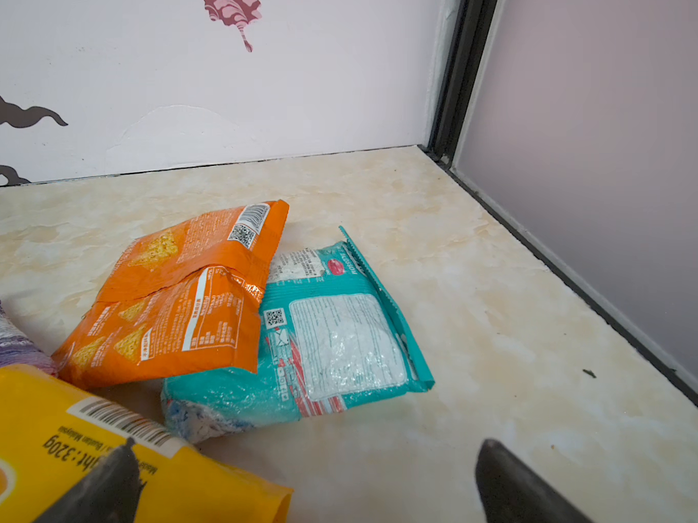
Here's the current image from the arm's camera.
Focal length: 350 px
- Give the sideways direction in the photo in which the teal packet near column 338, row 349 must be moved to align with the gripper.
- Left
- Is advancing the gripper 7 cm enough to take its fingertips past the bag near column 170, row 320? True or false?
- False
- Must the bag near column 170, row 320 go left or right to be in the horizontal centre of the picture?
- Right
